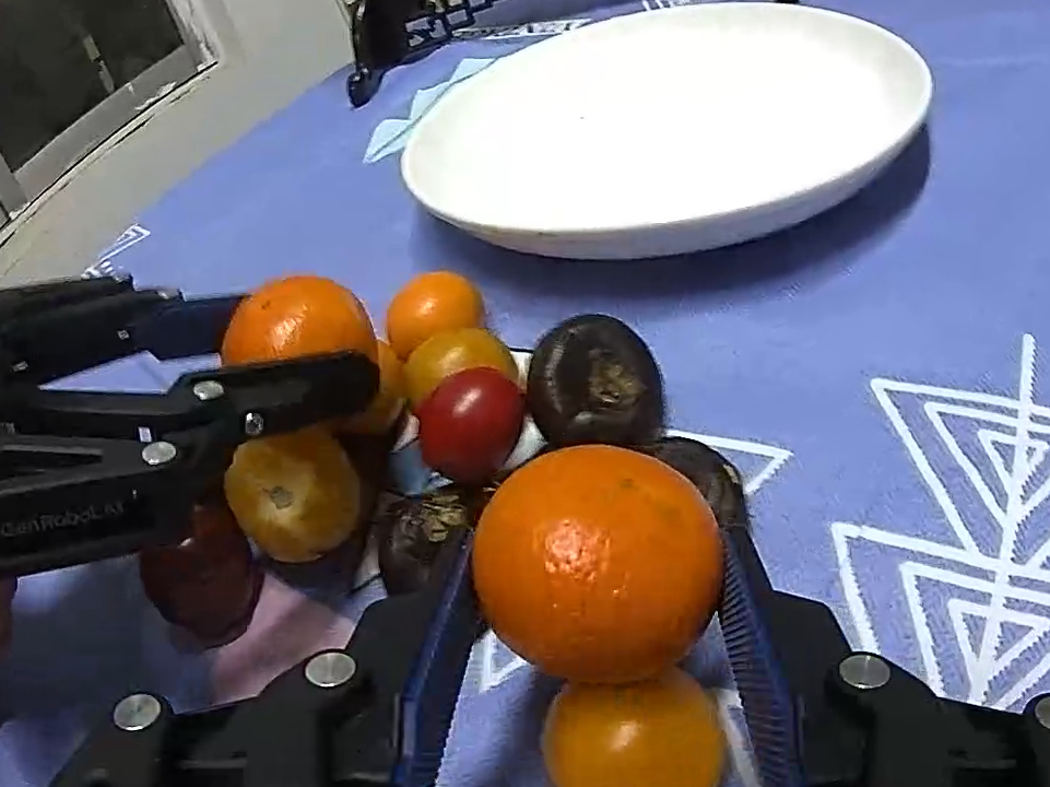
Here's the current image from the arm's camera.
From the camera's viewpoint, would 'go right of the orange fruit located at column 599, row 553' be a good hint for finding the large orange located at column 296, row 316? no
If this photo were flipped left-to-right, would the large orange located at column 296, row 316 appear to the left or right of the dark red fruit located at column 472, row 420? right
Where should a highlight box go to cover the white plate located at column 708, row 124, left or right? right
